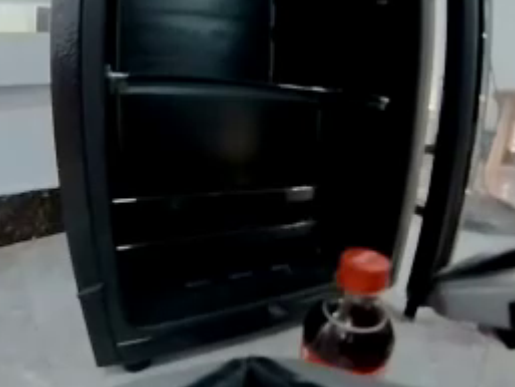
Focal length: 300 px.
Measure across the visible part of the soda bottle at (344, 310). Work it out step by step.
Physical size ≈ 4.7 cm
Opposite edges: (309, 310), (387, 310)
Size in pixels = 387 - 309 = 78 px
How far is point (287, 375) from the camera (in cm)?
9.0
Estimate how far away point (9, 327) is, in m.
0.305
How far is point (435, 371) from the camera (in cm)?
25.3
